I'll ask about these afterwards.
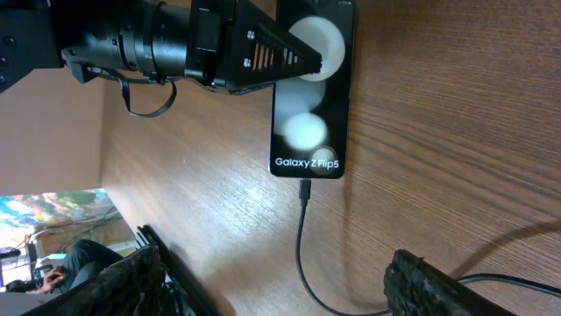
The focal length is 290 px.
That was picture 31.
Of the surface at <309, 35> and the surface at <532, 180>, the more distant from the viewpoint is the surface at <309, 35>.
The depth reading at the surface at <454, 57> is two hundred seven millimetres.
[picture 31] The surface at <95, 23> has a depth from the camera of two hundred three millimetres.
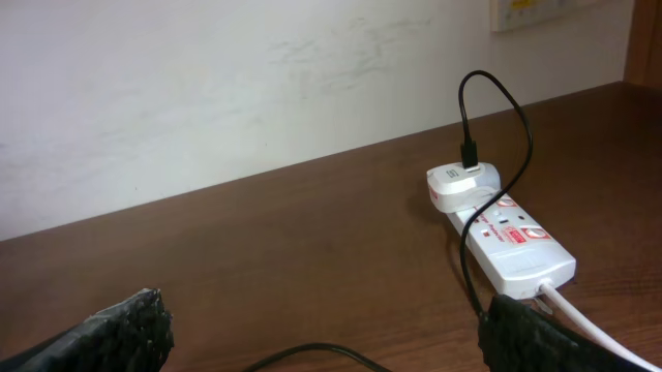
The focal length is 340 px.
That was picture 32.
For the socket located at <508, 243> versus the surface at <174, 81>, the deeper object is the surface at <174, 81>.
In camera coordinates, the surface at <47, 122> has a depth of five hundred sixty-seven millimetres.
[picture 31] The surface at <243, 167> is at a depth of three hundred eighty millimetres.
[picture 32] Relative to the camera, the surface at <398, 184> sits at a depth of four hundred eighty-three millimetres.
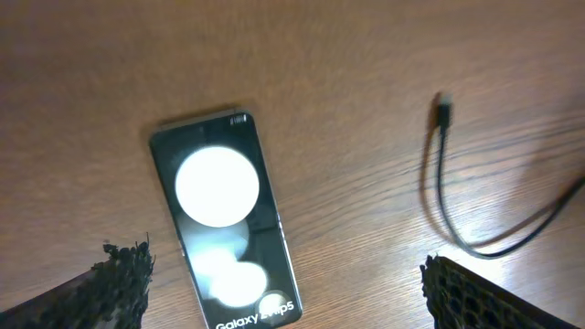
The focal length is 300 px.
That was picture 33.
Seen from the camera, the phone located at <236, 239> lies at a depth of two hundred fourteen millimetres.
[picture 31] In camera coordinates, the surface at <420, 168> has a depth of two hundred twenty-six millimetres.
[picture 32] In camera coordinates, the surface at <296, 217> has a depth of four hundred seventy-four millimetres.
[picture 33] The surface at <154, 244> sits two hundred eight millimetres from the camera.
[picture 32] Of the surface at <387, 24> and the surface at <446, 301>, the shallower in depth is the surface at <446, 301>.
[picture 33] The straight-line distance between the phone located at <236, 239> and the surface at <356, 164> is one hundred five millimetres.
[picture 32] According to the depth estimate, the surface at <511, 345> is eighty-one millimetres from the camera.
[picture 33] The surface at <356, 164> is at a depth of two hundred twenty-six millimetres.
